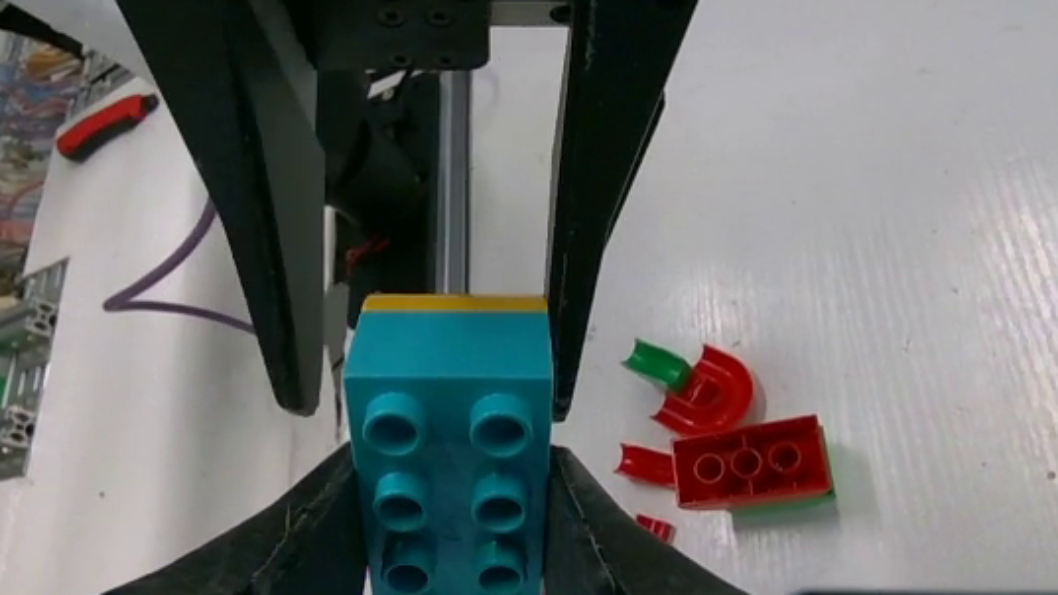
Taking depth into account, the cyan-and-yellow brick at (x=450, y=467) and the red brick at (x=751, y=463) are 24.3 centimetres apart.
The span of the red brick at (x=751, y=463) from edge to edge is 3.4 centimetres.
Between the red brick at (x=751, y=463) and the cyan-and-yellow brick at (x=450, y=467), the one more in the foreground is the cyan-and-yellow brick.
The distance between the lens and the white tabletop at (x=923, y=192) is 36.5 centimetres.
